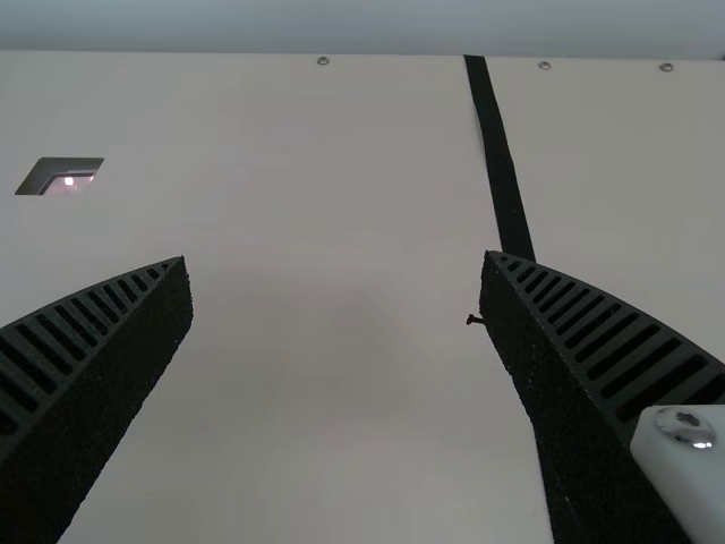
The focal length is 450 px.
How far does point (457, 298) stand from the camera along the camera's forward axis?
0.322 metres

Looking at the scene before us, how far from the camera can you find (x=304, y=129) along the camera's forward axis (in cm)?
44.3

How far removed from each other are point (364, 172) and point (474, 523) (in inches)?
11.22

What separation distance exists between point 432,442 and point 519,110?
356mm

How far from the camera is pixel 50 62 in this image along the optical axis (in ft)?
1.721

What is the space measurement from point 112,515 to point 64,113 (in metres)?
0.413

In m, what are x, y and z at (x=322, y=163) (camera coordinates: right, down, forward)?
(-0.038, -0.099, 0.411)

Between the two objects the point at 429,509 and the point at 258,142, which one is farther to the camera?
the point at 258,142

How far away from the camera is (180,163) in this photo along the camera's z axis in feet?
1.355

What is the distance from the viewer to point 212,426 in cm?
26.7

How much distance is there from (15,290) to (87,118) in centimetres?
21.8

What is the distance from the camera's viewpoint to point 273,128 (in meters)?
0.443

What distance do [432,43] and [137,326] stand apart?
57.0 centimetres

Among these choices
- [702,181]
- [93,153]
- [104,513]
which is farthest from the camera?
[93,153]

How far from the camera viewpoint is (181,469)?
0.253m

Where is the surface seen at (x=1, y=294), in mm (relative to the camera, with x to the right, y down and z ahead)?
(-267, 17, 325)

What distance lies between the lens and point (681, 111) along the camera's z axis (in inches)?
18.10

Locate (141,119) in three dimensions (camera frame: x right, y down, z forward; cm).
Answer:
(-22.9, -15.6, 45.5)

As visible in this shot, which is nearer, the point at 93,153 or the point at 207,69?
the point at 93,153

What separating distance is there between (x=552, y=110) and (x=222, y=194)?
13.49 inches

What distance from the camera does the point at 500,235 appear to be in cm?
35.7

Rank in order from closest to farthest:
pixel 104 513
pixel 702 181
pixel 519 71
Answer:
pixel 104 513 < pixel 702 181 < pixel 519 71

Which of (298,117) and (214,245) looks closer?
(214,245)
